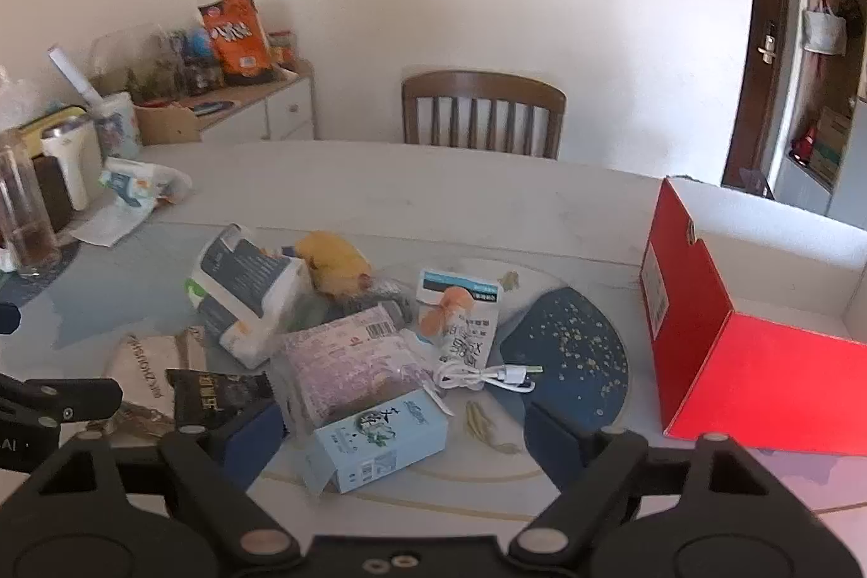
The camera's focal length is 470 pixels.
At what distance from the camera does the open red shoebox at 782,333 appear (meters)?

~0.200m

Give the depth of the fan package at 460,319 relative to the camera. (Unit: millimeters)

~353mm

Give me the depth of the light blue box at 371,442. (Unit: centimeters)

~24.6cm

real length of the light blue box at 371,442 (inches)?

~3.4in

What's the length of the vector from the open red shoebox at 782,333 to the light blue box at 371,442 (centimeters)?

~24.0cm

